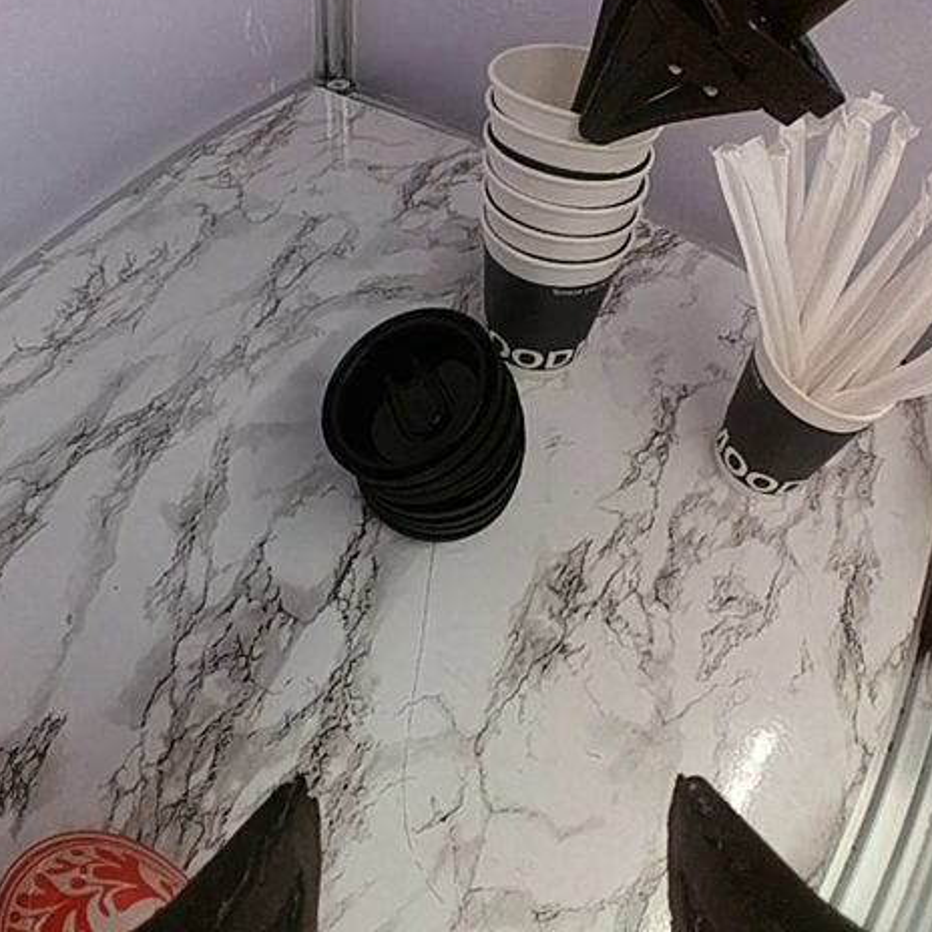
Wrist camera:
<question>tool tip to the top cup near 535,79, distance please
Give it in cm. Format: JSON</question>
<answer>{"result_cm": 35.1}</answer>
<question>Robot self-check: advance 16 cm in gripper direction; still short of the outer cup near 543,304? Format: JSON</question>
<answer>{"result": true}</answer>
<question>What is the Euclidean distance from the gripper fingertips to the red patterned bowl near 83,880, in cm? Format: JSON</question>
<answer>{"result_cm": 26.8}</answer>
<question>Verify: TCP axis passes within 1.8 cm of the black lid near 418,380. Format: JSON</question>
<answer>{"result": false}</answer>
